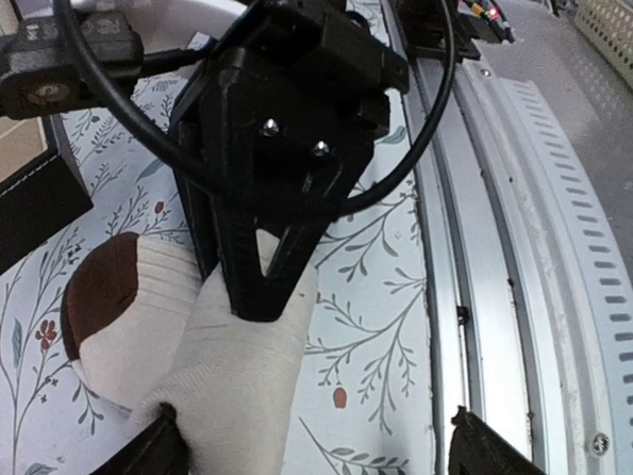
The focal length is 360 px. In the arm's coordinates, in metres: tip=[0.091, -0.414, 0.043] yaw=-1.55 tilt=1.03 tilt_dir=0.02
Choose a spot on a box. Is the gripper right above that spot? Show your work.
Box: at (33, 191)
Going straight down, the gripper lands at: (318, 442)
Gap right in the picture ≈ -0.151 m
Gap up in the picture ≈ 0.100 m
Picture right, in the arm's axes = (cos(yaw), sin(yaw)) = (cos(-1.55), sin(-1.55)) = (0.021, -1.000)
Picture up, in the arm's axes = (-sin(yaw), cos(yaw)) = (1.000, 0.021)
Move = gap right * picture right + gap up * picture up = -0.151 * (0.021, -1.000) + 0.100 * (1.000, 0.021) = (0.097, 0.153) m
Target = tip + move = (0.091, -0.414) + (0.097, 0.153) = (0.188, -0.261) m
Distance to move = sqrt(0.097^2 + 0.153^2) = 0.181 m
Lined up (within 0.02 m)? 0.181 >= 0.02, so no
